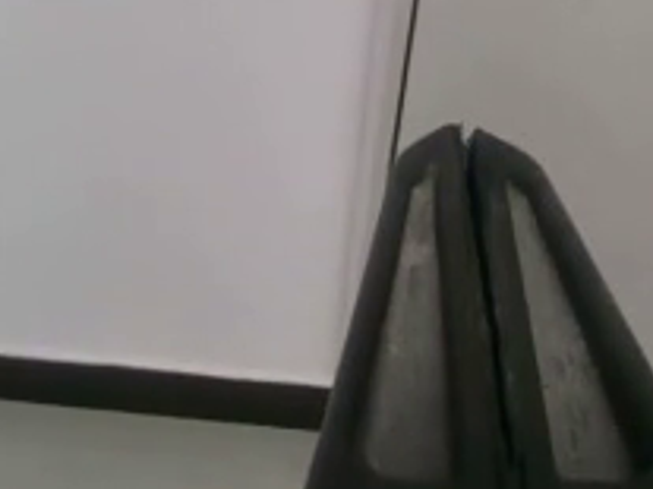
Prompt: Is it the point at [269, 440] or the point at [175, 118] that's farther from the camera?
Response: The point at [269, 440].

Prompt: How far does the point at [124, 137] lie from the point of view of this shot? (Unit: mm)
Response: Roughly 775 millimeters.

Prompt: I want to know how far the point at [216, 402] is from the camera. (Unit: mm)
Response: Roughly 958 millimeters.

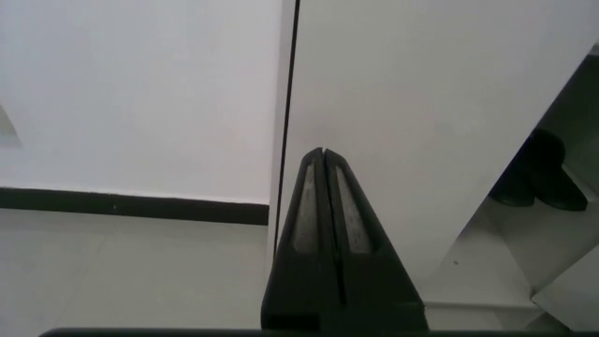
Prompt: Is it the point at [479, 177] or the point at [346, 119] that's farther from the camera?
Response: The point at [479, 177].

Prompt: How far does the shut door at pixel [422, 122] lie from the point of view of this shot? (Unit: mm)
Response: Roughly 234 millimeters.

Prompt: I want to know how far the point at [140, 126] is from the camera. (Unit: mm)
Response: Roughly 502 millimeters.

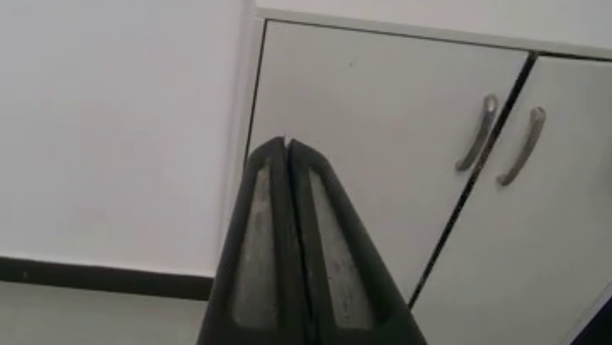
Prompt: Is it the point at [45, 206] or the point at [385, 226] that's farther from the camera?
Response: The point at [45, 206].

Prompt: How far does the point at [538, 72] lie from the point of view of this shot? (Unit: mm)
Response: Roughly 457 millimeters.

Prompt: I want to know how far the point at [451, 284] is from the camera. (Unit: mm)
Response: Roughly 621 millimeters.

